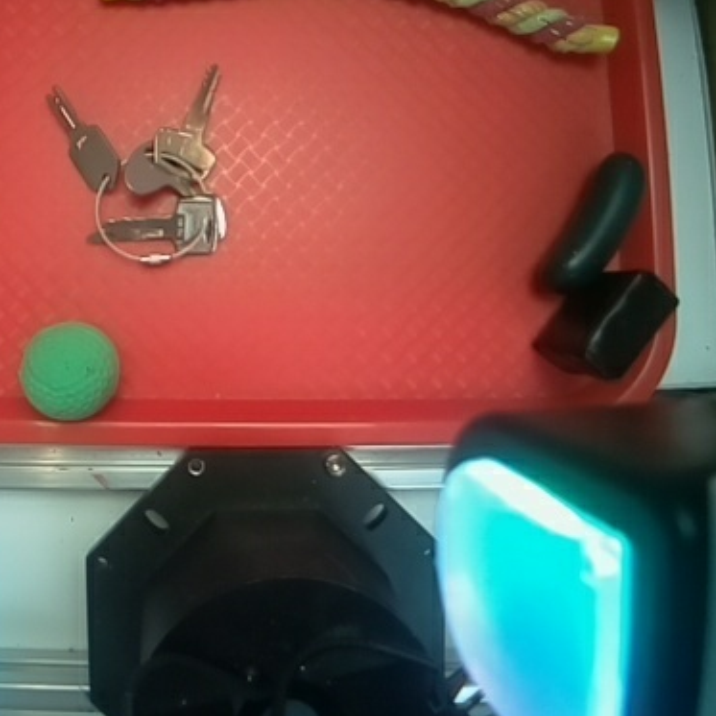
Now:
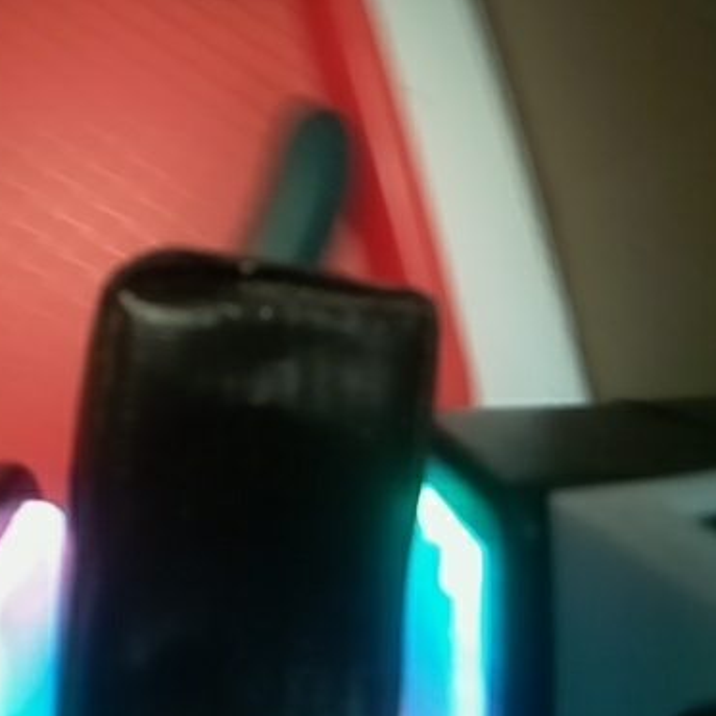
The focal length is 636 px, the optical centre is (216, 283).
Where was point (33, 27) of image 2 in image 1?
[455, 69]
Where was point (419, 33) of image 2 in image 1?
[679, 118]
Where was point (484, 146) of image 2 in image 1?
[703, 198]
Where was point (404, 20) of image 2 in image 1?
[671, 108]
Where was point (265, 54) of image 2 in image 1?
[588, 114]
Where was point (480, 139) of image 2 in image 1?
[702, 192]
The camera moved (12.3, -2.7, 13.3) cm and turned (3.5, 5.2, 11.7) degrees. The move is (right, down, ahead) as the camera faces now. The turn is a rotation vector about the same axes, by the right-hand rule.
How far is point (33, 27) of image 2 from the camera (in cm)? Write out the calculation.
Same point in image 1: (455, 69)
Lens distortion: small
Without the rotation = (455, 69) rotated by (-3.5, -5.2, -11.7) degrees = (346, 80)
Shift in x = 346 - 33 = 313 px
Pixels from centre = 346 - 216 = 130 px
Depth = (focal length * move right - pixels from centre * move ahead) / shift = (636 * 12.3 - 130 * 13.3) / 313 = (7822.8 - 1729) / 313 = 6093.8 / 313 = 19.5 cm
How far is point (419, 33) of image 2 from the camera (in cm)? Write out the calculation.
Same point in image 1: (679, 118)
Lens distortion: too large to triangulate
Estimated depth: about 20.4 cm
